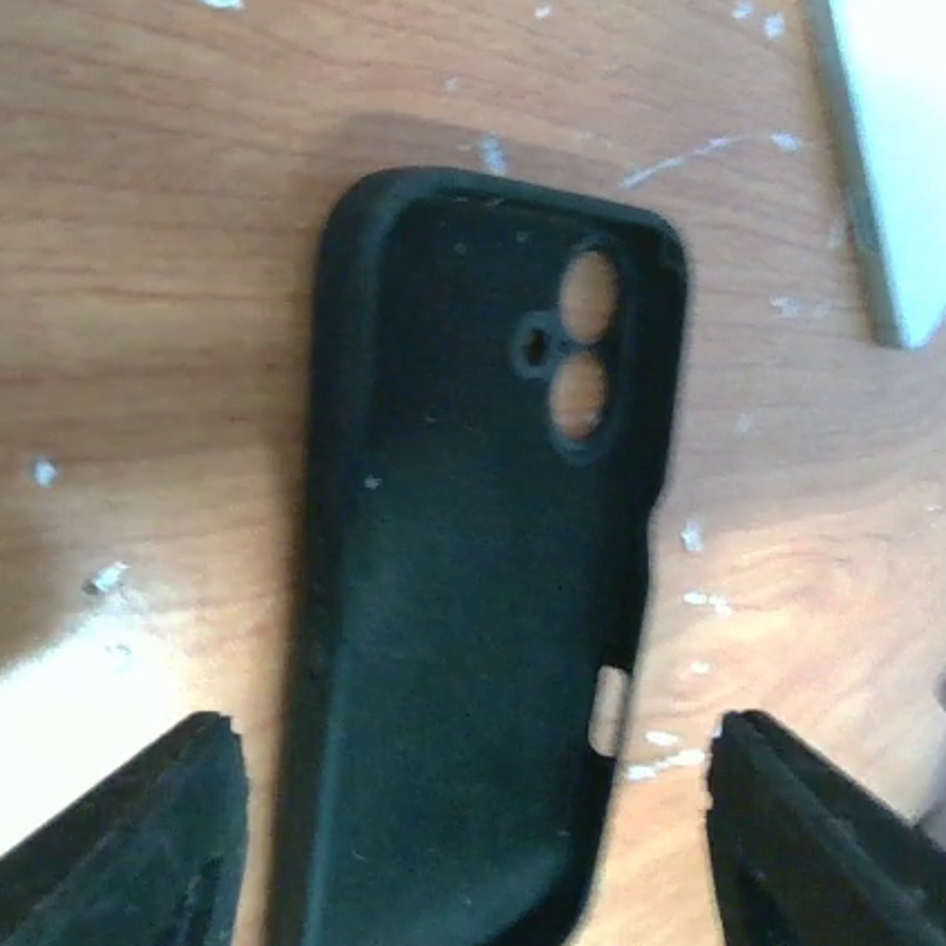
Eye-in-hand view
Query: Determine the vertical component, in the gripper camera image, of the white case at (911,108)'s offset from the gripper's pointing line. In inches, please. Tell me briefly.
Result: Just 2.3 inches up.
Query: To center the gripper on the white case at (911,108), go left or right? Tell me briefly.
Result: My answer: right.
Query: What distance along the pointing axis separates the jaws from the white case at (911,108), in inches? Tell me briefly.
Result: Close to 6.3 inches.
